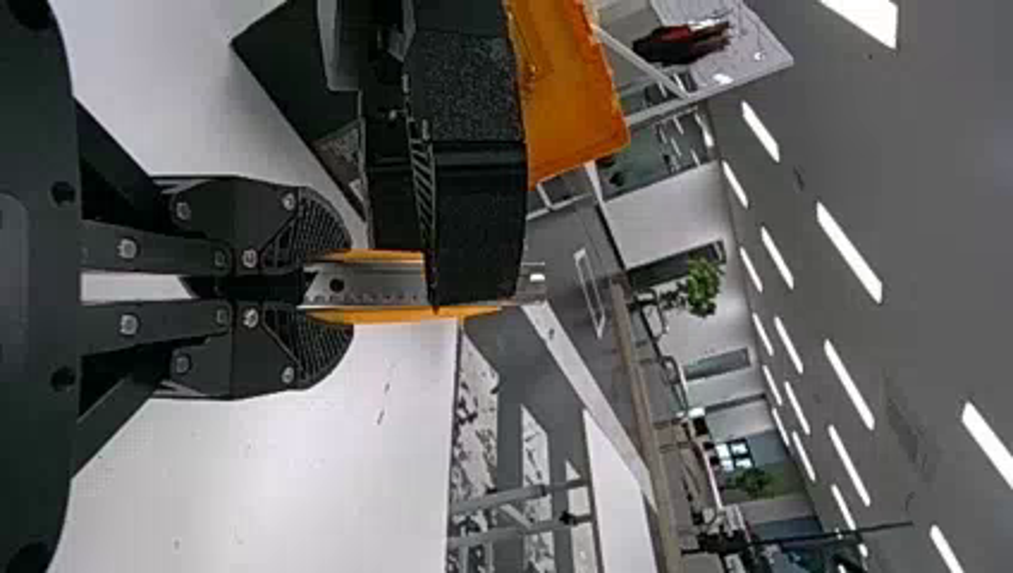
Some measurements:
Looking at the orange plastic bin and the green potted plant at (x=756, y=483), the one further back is the green potted plant.
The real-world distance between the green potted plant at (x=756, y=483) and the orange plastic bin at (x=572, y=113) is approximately 12562 millimetres.
